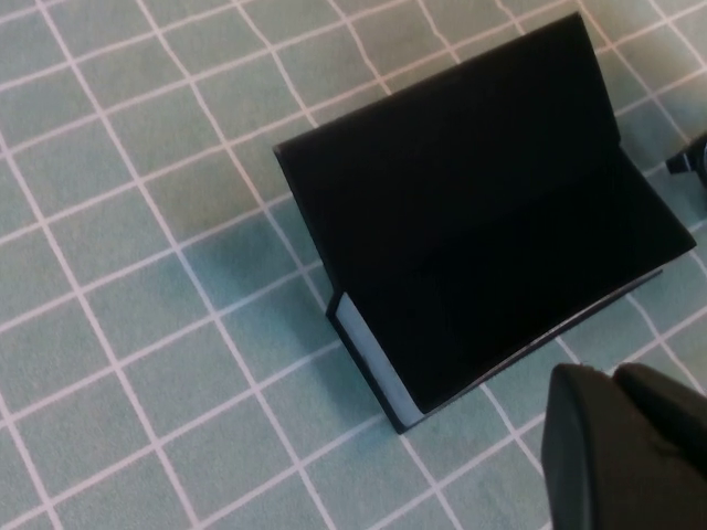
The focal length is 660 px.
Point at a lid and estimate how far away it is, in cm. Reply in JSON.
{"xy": [443, 157], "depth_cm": 29.0}
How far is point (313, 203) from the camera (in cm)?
27.6
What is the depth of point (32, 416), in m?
0.291
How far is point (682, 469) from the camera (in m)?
0.079
